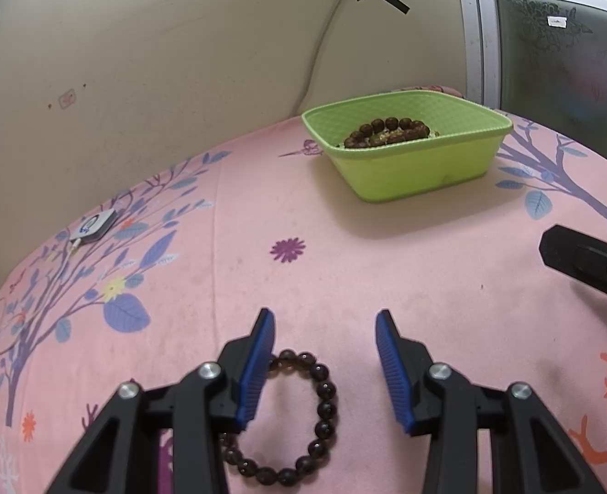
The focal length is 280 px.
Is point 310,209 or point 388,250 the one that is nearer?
point 388,250

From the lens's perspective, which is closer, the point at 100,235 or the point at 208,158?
the point at 100,235

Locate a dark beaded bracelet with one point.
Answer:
(315, 424)

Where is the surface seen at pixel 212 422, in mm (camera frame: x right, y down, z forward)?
(-24, 45, 61)

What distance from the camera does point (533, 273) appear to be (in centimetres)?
13.2

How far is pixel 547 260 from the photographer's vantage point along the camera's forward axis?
0.08 meters

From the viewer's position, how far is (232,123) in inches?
16.49

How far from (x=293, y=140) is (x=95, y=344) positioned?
35.5 centimetres

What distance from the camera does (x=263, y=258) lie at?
0.20 m

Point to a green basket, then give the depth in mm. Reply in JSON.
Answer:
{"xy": [415, 167], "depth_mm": 187}

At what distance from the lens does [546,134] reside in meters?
0.26

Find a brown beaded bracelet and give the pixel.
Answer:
(385, 130)

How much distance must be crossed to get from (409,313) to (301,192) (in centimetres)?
15.9

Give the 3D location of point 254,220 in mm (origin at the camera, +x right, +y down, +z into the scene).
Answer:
(-42, -23, 241)

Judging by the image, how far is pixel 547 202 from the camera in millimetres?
169

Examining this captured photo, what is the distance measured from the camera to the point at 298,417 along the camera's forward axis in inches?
4.41

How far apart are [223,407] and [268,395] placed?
0.217 feet

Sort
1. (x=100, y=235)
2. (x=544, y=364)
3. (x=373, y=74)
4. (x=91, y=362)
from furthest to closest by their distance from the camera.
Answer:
1. (x=373, y=74)
2. (x=100, y=235)
3. (x=91, y=362)
4. (x=544, y=364)

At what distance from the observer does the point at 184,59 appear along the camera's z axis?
329mm

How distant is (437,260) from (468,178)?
0.345ft
